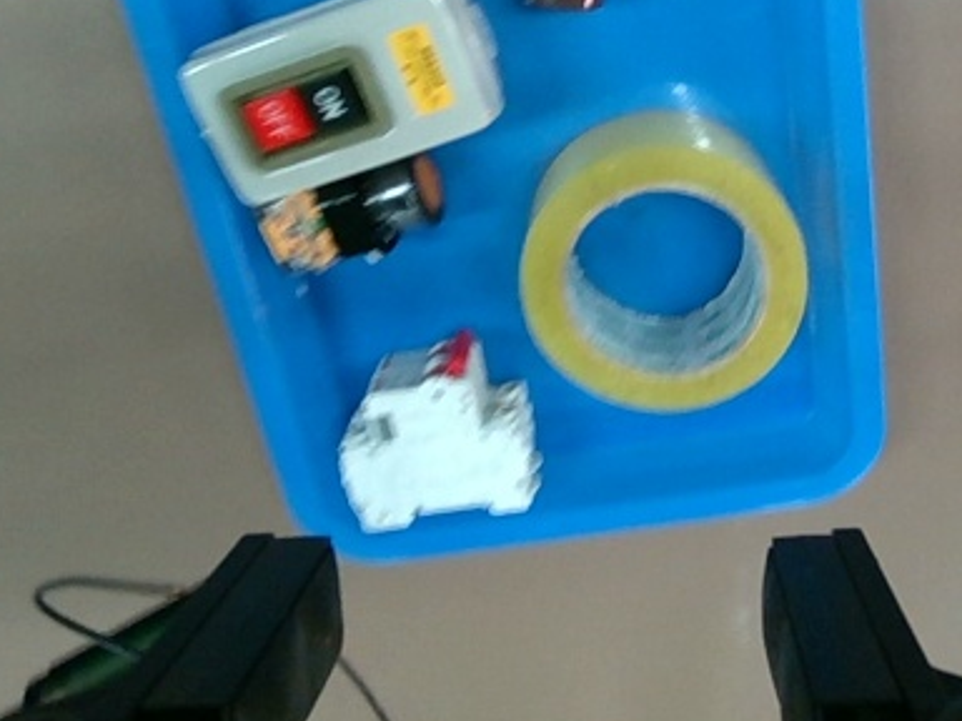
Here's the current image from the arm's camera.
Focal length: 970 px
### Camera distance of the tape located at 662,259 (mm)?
About 418 mm from the camera.

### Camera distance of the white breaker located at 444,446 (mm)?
About 408 mm from the camera.

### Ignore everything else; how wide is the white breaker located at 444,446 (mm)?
I'd say 80 mm.

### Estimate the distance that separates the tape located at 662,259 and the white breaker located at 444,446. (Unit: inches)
The distance is about 4.8 in.

